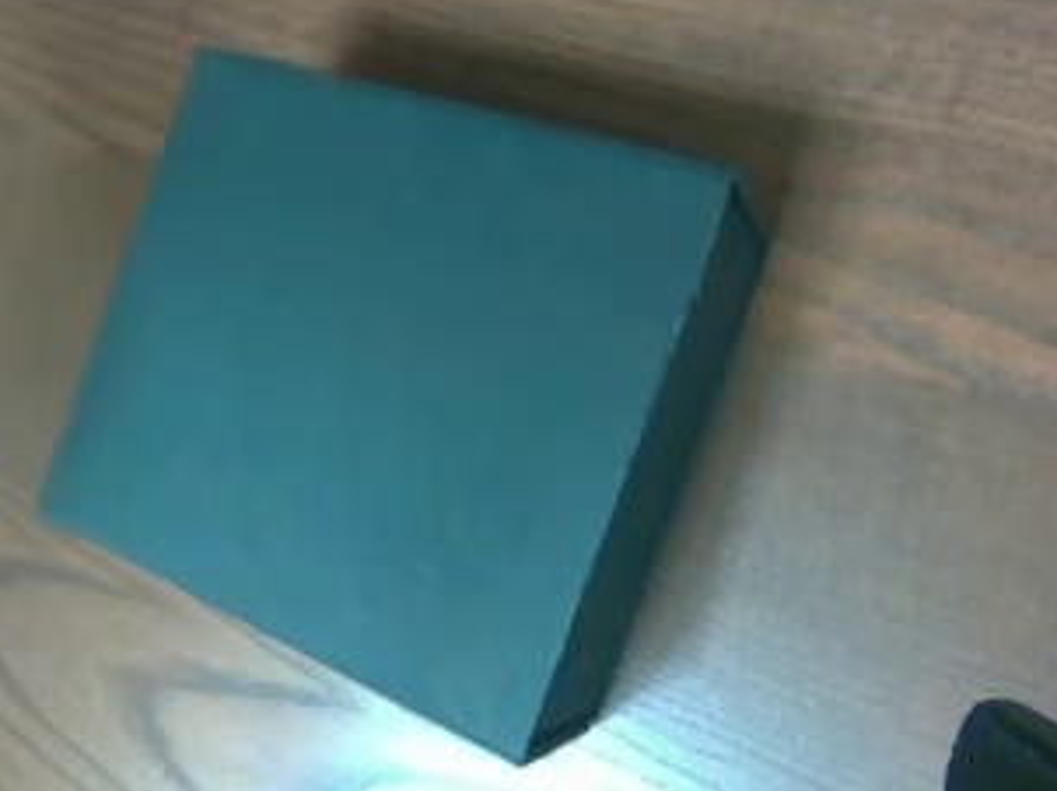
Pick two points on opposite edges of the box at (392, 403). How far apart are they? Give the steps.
True span ≈ 17.9 cm
Opposite edges: (304, 650), (496, 117)
Span in pixels = √((496 − 304)² + (650 − 117)²) = 567 px
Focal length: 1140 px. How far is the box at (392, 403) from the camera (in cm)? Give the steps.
Depth = focal length × true span ÷ span in pixels = 1140 × 17.9 ÷ 567 = 36.0 cm
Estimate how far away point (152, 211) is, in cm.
41.1
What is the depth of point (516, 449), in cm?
33.9
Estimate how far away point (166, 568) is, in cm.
38.9
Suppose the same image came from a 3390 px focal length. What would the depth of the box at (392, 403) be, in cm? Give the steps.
Depth = focal length × true span ÷ span in pixels = 3390 × 17.9 ÷ 567 = 107.0 cm
